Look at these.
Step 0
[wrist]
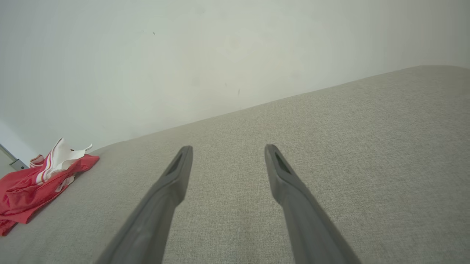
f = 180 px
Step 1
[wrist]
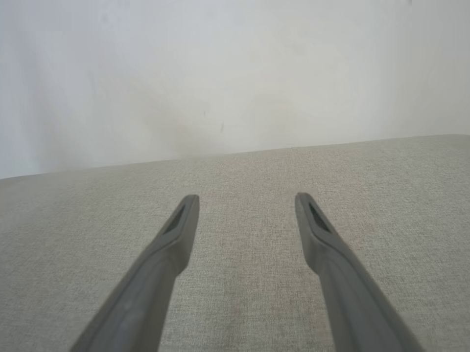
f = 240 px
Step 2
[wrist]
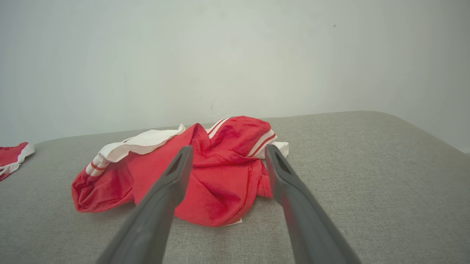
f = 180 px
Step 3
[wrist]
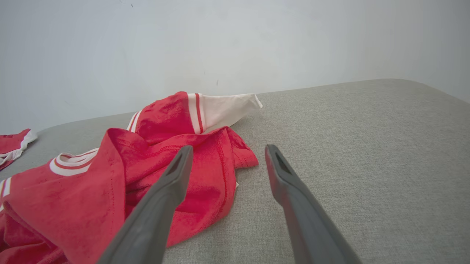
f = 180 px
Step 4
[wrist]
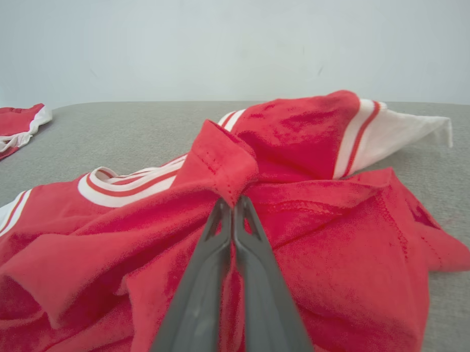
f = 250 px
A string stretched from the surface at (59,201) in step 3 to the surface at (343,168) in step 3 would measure 28.6 centimetres.
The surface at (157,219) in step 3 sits 6.6 centimetres from the camera.
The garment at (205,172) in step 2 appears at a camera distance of 22.1 centimetres.
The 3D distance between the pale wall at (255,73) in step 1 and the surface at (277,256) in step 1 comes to 42.7 centimetres.
